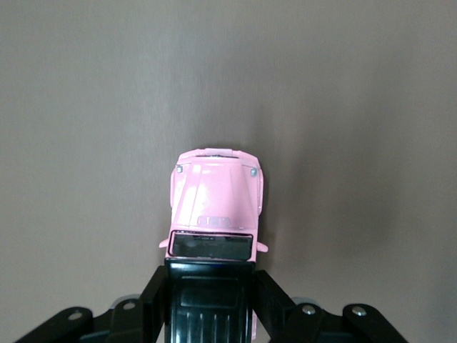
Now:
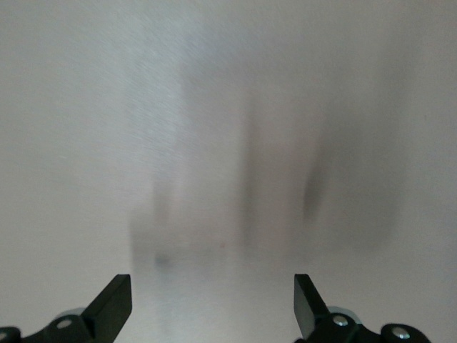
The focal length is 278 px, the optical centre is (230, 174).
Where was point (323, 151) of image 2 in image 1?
out of view
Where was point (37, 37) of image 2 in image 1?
[60, 271]
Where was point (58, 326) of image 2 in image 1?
on the gripper
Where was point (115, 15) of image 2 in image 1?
[125, 259]
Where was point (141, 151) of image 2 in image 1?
out of view
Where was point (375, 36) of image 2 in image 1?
[337, 288]
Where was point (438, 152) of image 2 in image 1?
out of view
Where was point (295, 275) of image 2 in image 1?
on the gripper
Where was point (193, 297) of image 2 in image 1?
out of view
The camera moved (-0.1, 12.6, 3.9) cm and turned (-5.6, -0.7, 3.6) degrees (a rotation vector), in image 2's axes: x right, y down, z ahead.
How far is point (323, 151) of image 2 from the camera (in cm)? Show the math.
In image 1: out of view, so can't triangulate
Estimated depth ~ 16.0 cm
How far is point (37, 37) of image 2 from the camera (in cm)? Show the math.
In image 1: (60, 271)
Lens distortion: small
With the camera's turn undone = (60, 271) rotated by (5.6, 0.7, -3.6) degrees = (75, 251)
Disparity in y = 251 - 37 = 214 px
Pixels from centre = 251 - 174 = 77 px
Depth = (focal length * move down - pixels from centre * move ahead) / disparity = (278 * 12.6 - 77 * 3.9) / 214 = (3502.8 - 300.3) / 214 = 3202.5 / 214 = 15.0 cm
